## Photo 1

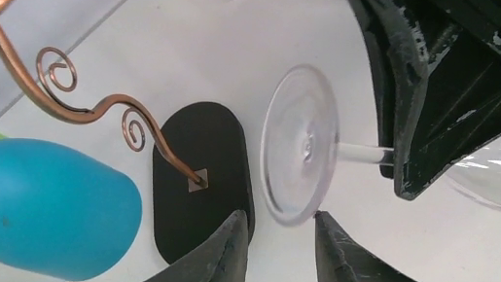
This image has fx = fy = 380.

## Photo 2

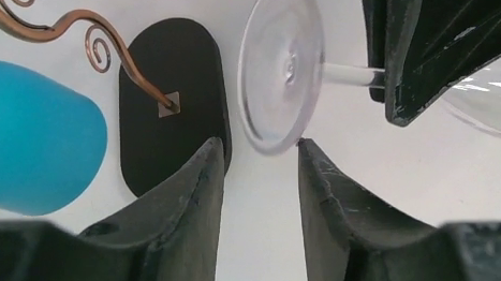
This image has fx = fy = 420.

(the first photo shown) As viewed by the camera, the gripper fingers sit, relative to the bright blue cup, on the right.
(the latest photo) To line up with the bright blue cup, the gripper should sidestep left.
